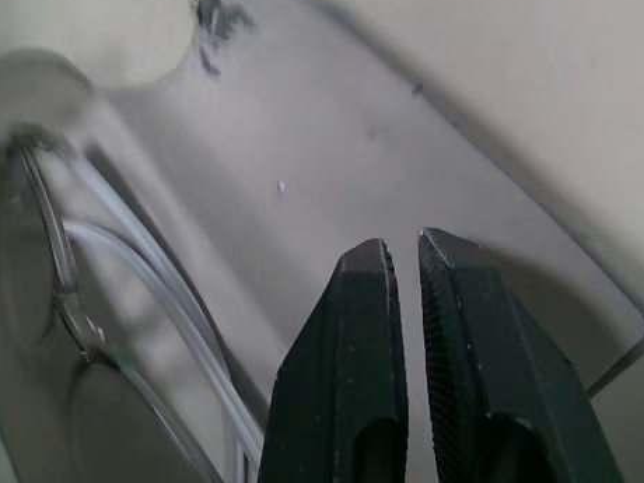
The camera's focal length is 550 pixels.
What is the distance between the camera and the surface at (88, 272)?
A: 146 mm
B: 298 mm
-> A
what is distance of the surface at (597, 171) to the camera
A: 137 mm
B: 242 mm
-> A
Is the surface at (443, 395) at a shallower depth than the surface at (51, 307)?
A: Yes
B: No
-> A
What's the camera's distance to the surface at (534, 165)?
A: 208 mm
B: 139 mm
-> B
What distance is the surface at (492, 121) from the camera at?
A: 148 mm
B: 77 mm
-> A
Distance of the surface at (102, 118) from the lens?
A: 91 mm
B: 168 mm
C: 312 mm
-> B
